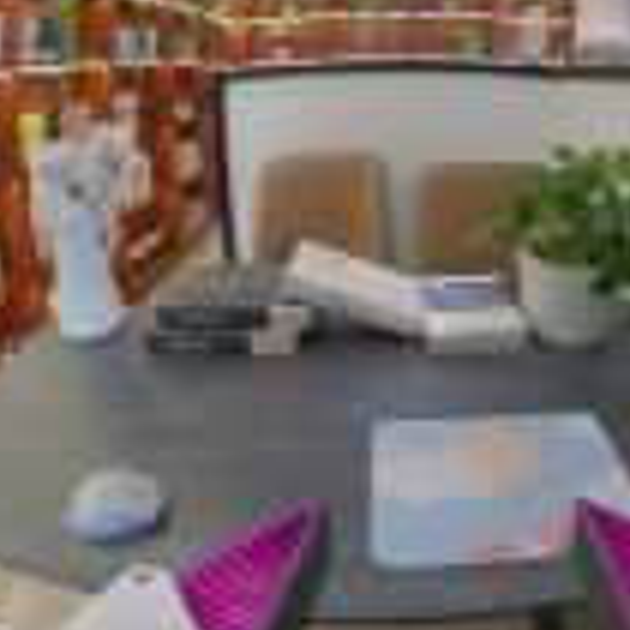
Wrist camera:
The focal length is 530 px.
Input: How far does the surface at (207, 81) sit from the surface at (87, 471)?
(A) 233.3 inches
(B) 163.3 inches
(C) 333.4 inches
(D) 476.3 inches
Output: (B) 163.3 inches
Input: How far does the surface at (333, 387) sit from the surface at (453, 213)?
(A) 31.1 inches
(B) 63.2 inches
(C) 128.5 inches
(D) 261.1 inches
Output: (A) 31.1 inches
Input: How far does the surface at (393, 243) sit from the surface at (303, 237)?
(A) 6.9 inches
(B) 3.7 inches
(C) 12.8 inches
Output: (C) 12.8 inches
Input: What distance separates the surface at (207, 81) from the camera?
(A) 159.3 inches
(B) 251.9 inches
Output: (A) 159.3 inches
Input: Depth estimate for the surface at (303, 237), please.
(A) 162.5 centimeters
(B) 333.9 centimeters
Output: (A) 162.5 centimeters
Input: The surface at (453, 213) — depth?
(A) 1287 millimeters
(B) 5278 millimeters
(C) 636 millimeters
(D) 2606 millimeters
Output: (A) 1287 millimeters
